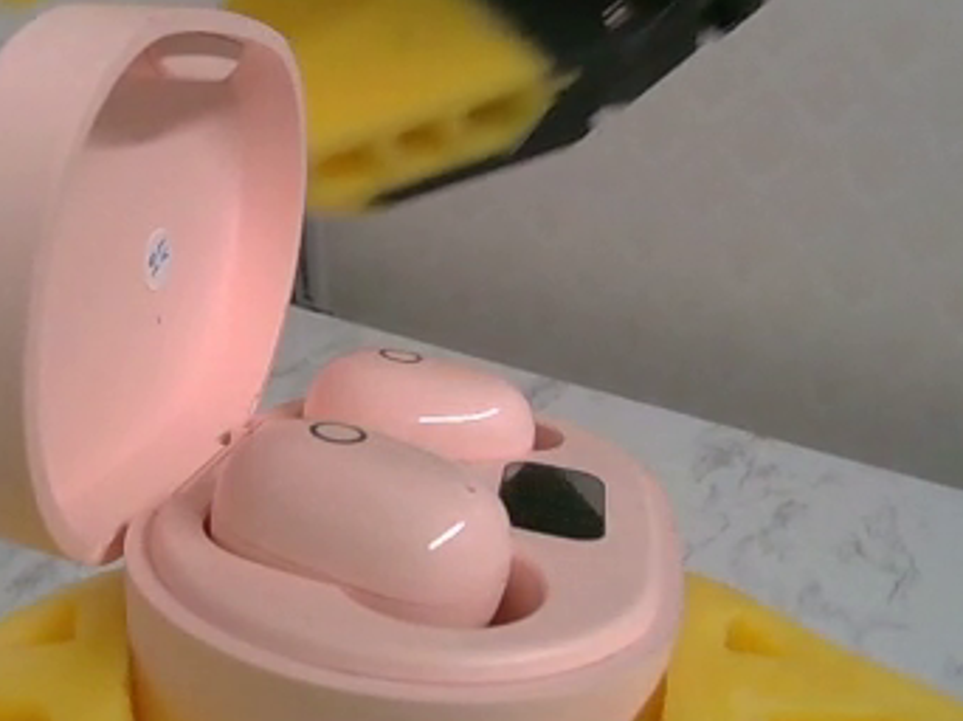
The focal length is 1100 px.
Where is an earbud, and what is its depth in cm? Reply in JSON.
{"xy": [350, 508], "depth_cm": 6.7}
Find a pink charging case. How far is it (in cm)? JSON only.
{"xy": [111, 235], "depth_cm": 8.8}
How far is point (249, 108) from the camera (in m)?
0.102
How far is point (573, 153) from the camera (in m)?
0.724
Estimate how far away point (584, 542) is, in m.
0.078
